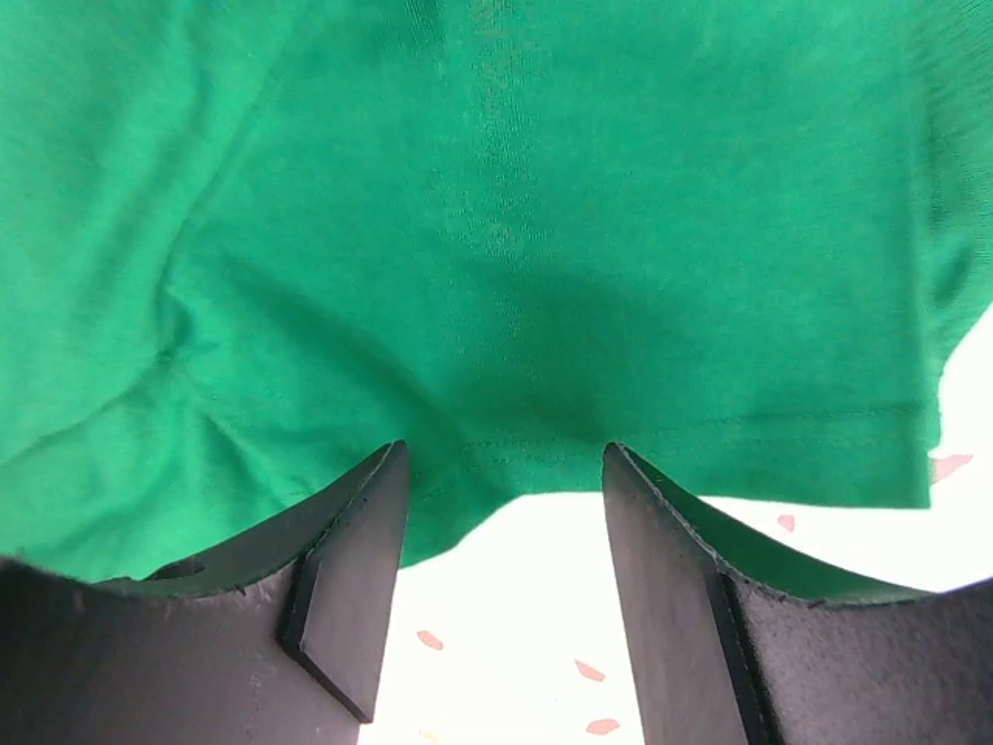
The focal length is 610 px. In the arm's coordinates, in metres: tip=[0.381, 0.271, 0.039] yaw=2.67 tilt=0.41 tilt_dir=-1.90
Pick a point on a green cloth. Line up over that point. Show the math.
Green cloth: pixel (505, 236)
Going straight down, the gripper lands at: (505, 434)
Gap right in the picture ~ -0.001 m
Gap up in the picture ~ 0.050 m
Picture right, in the arm's axes = (cos(yaw), sin(yaw)) = (cos(2.67), sin(2.67)) = (-0.891, 0.454)
Picture up, in the arm's axes = (-sin(yaw), cos(yaw)) = (-0.454, -0.891)
Move = gap right * picture right + gap up * picture up = -0.001 * (-0.891, 0.454) + 0.050 * (-0.454, -0.891) = (-0.022, -0.045) m
Target = tip + move = (0.381, 0.271) + (-0.022, -0.045) = (0.359, 0.226) m
Length of the move = sqrt((-0.022)**2 + (-0.045)**2) = 0.050 m
Lined up to begin with (within 0.02 m)? 0.050 >= 0.02, so no
